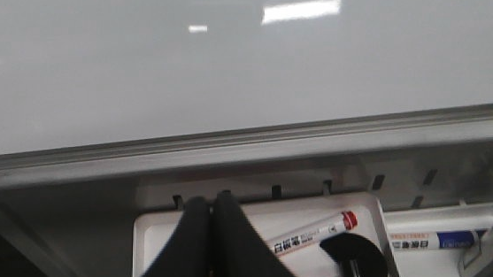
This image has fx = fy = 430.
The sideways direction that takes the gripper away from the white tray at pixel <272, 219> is left.
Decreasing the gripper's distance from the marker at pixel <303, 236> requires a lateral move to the right.
